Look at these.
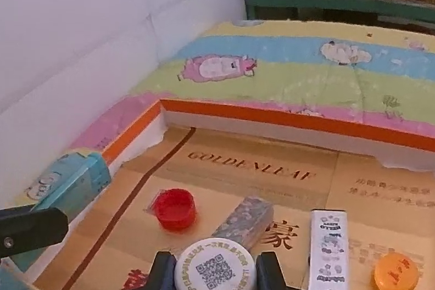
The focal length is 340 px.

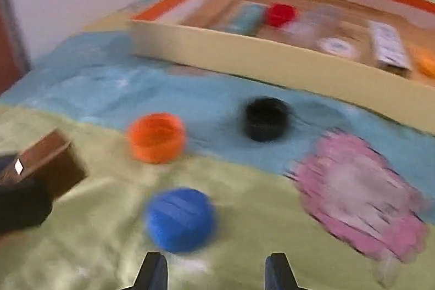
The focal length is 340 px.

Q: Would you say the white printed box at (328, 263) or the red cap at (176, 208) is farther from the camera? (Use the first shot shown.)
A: the red cap
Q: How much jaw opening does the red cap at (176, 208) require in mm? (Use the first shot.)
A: 30 millimetres
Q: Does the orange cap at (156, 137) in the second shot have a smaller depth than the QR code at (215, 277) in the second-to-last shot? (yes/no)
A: no
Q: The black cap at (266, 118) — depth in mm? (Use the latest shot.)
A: 193 millimetres
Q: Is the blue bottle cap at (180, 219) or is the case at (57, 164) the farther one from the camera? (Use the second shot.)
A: the blue bottle cap
